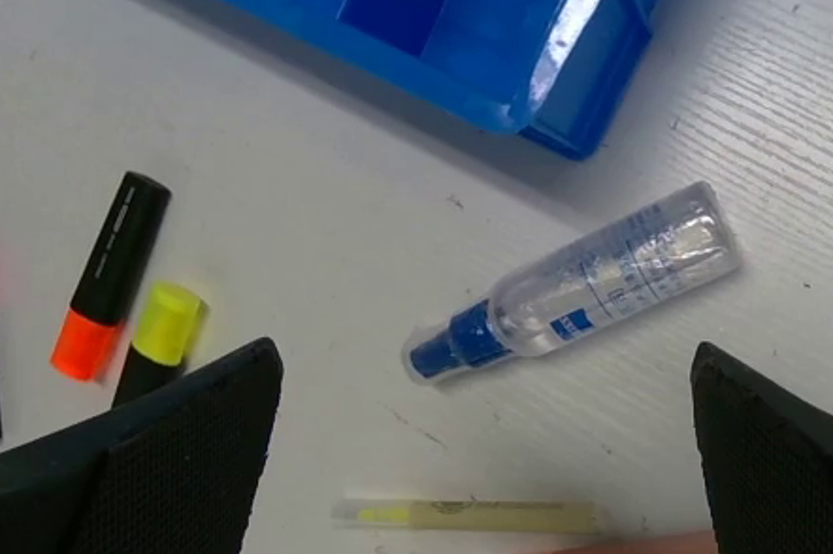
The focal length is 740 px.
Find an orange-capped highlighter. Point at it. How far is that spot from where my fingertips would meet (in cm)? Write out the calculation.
Where the fingertips would meet: at (483, 359), depth ≈ 14.9 cm
Orange-capped highlighter: at (106, 293), depth ≈ 35.4 cm
Ahead = object depth - fingertip depth = 35.4 - 14.9 = 20.5 cm
Right of the fingertips ≈ -19.1 cm
Down from the fingertips ≈ -0.9 cm
Straight-line distance = √(ahead² + right² + down²) = √(20.5² + (-19.1)² + (-0.9)²) = 28.0 cm
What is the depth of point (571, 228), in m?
0.288
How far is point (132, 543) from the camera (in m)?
0.092
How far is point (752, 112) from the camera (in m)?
0.264
